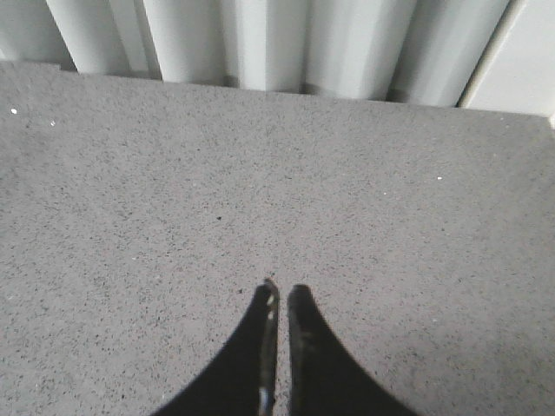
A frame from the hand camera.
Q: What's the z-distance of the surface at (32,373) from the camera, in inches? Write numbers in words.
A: fifteen inches
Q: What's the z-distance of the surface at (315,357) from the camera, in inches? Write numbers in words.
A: three inches
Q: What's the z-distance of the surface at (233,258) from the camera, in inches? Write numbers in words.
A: eighteen inches
